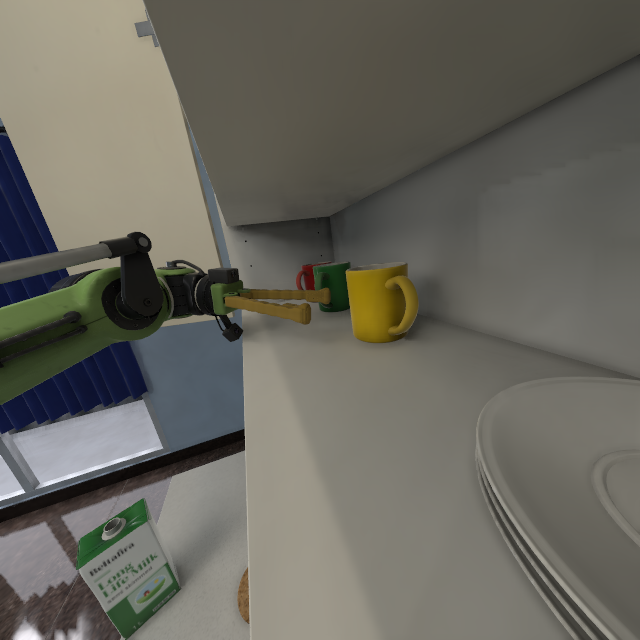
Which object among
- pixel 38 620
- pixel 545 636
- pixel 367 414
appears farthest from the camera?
pixel 38 620

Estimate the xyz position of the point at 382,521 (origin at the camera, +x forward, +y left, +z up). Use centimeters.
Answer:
(10.9, -2.9, -9.5)

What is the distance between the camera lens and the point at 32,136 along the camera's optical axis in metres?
0.520

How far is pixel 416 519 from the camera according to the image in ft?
0.354

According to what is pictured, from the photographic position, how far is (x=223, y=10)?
0.088 m

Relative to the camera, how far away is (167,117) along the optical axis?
513mm

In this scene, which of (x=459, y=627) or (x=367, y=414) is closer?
(x=459, y=627)

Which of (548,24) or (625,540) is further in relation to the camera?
(548,24)

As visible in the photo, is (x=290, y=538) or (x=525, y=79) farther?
(x=525, y=79)

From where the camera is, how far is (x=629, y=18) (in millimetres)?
118

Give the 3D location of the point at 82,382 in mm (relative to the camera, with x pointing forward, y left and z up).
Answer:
(1546, 1581, -416)

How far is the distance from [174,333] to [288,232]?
1.492 m

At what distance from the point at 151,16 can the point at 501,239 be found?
304mm

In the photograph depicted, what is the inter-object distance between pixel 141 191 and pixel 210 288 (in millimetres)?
413

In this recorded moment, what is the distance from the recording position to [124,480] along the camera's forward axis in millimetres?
1823

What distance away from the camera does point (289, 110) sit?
15.4cm

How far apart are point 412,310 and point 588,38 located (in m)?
0.195

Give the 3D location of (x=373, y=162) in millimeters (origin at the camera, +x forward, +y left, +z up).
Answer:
(275, -63, 186)

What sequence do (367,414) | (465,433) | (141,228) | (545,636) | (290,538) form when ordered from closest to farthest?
(545,636) < (290,538) < (465,433) < (367,414) < (141,228)

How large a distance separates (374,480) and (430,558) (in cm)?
3.8

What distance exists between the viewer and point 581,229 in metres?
0.190

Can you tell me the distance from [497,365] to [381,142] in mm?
239

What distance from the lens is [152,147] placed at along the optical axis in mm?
528
